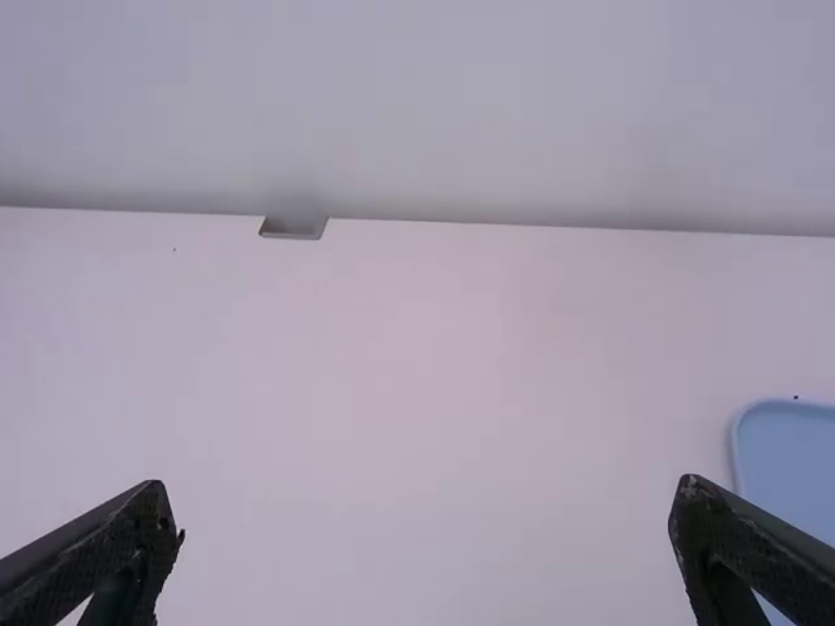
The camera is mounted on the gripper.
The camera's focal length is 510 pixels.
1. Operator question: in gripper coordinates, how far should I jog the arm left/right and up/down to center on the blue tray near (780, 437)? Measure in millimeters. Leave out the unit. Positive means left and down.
(-229, 136)
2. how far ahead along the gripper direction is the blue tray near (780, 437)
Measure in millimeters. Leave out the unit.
189
